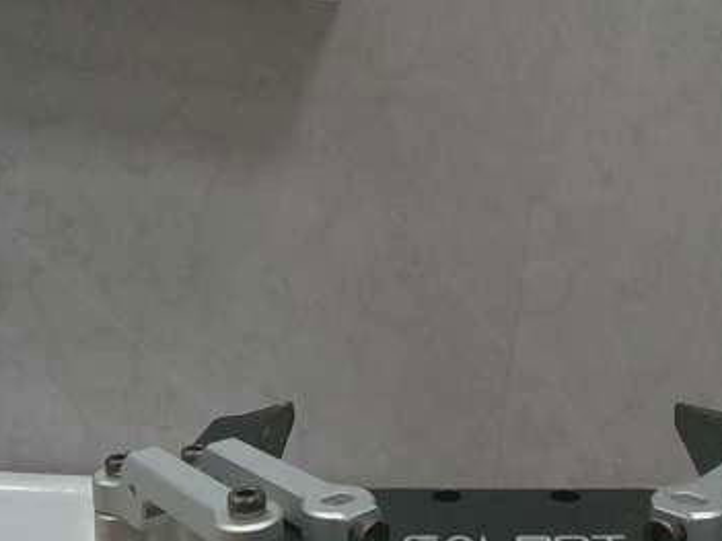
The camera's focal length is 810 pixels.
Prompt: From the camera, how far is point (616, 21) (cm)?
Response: ~56.0cm.

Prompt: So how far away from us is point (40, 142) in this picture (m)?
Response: ~0.559m.

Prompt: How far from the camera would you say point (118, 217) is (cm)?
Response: ~57.5cm.

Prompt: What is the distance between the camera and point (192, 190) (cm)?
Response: ~57.6cm.

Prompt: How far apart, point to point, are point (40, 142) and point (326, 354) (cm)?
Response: ~24.7cm.

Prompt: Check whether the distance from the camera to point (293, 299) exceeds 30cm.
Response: Yes.

